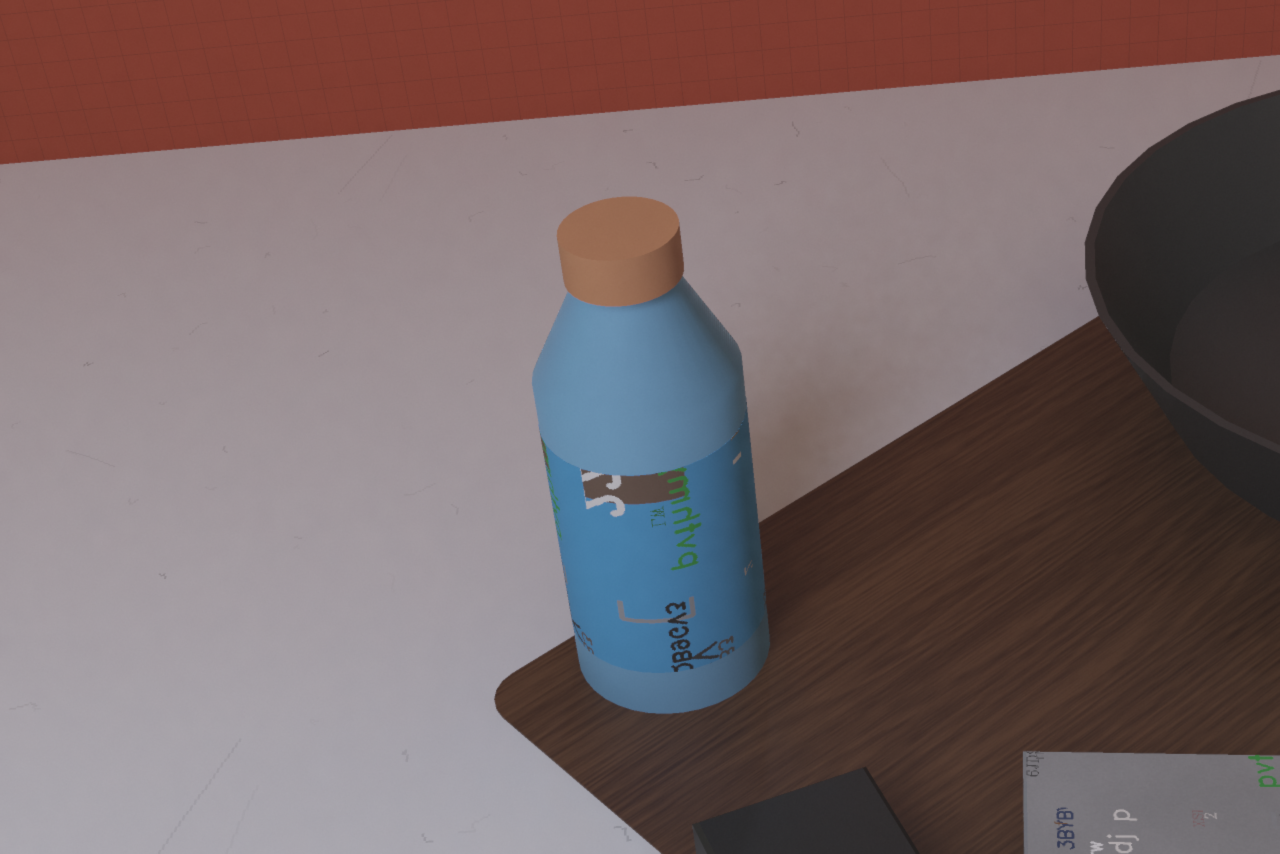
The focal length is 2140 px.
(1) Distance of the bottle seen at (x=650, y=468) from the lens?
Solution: About 52.9 cm.
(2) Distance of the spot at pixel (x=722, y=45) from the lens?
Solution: About 105.7 cm.
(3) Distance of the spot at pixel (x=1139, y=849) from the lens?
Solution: About 48.3 cm.
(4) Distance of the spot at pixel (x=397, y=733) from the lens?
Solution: About 58.4 cm.
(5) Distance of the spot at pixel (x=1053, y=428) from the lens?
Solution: About 66.1 cm.
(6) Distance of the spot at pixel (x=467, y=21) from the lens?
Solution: About 105.3 cm.
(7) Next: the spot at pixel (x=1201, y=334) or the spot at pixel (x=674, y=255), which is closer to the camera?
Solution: The spot at pixel (x=674, y=255).
